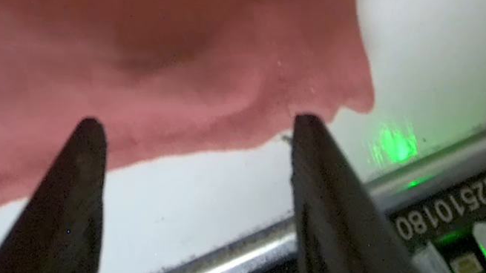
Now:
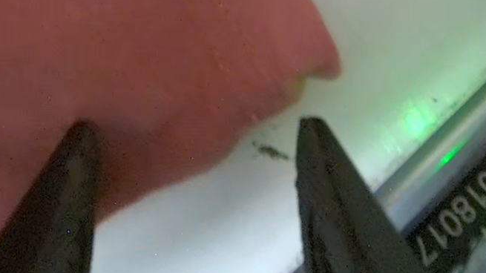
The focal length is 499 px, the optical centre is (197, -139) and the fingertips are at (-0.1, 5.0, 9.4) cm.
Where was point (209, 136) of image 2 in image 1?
[256, 125]
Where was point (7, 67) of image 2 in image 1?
[128, 41]
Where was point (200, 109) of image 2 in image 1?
[256, 104]
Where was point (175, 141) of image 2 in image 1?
[229, 122]
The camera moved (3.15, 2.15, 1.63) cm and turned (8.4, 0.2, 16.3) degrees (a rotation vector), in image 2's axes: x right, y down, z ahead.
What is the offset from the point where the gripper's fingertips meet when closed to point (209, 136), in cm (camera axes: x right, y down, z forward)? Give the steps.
In image 1: (256, 125)
Lens distortion: small
Without the rotation = (256, 125) rotated by (-8.4, -0.2, -16.3) degrees = (349, 195)
Parallax in x = 349 - 209 = 140 px
Pixels from centre = 349 - 197 = 152 px
Depth = (focal length × move right - pixels from centre × move ahead) / parallax = (499 × 3.15 - 152 × 1.63) / 140 = (1571.85 - 247.76) / 140 = 1324.09 / 140 = 9.5 cm
Right of the camera ≈ 0.2 cm
Down from the camera ≈ 4.9 cm
Offset = (right, down, depth) - fingertips = (0.2, 4.9, 9.5) - (-0.1, 5.0, 9.4) = (0.3, -0.1, 0.1) cm
Between the fingers? yes
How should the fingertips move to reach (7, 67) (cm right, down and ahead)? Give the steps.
In image 1: (128, 41)
Lens distortion: small
Without the rotation = (128, 41) rotated by (-8.4, -0.2, -16.3) degrees = (189, 142)
Parallax in x = 189 - 7 = 182 px
Pixels from centre = 189 - 197 = -8 px
Depth = (focal length × move right - pixels from centre × move ahead) / parallax = (499 × 3.15 - (-8) × 1.63) / 182 = (1571.85 - (-13.04)) / 182 = 1584.89 / 182 = 8.7 cm
Right of the camera ≈ -3.3 cm
Down from the camera ≈ 3.4 cm
Offset = (right, down, depth) - fingertips = (-3.3, 3.4, 8.7) - (-0.1, 5.0, 9.4) = (-3.2, -1.6, -0.7) cm
Between the fingers? no
